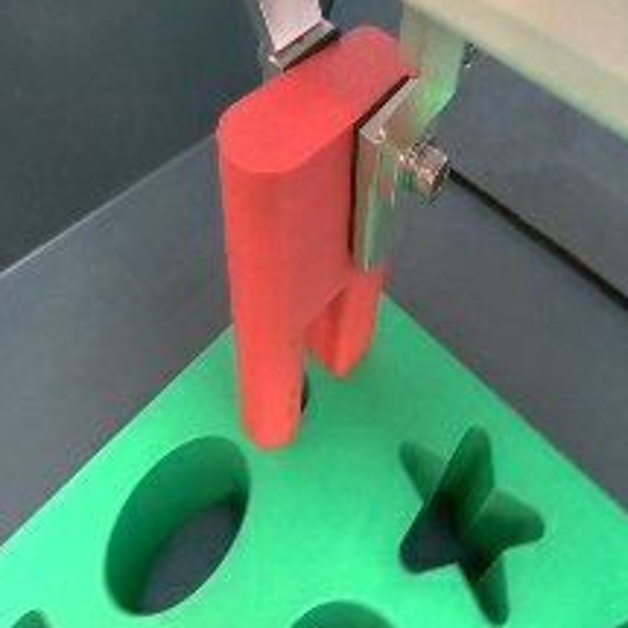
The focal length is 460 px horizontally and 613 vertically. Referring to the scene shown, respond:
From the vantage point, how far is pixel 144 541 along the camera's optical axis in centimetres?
18.5

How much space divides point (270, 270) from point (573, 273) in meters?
0.268

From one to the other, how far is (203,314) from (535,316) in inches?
8.11

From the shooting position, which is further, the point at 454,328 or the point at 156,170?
the point at 156,170

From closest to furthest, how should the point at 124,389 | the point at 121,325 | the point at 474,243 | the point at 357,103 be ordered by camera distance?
the point at 357,103 < the point at 124,389 < the point at 121,325 < the point at 474,243

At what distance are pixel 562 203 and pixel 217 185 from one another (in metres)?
0.238

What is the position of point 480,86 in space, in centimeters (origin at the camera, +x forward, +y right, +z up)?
(32.8, 12.2, 12.5)

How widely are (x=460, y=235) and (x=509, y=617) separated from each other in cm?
20.5

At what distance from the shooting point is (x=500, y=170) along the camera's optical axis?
32.4 cm

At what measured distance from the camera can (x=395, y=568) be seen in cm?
15.9

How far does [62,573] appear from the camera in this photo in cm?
15.1

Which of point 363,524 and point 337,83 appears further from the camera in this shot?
point 363,524

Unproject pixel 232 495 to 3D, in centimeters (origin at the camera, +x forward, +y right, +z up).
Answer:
(20.8, -3.7, -6.2)

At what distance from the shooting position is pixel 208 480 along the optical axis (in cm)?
19.7

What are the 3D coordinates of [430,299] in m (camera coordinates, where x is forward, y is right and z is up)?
(0.286, 0.073, 0.007)

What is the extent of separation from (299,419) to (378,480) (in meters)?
0.035

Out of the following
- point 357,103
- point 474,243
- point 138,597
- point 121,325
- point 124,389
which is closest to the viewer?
point 357,103

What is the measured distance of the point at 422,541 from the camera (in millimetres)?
214

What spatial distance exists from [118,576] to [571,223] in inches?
11.88

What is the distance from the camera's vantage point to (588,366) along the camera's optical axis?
0.882 ft

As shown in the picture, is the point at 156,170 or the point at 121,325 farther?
the point at 156,170

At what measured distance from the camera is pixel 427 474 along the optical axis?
0.626ft

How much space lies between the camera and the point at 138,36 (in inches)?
11.41
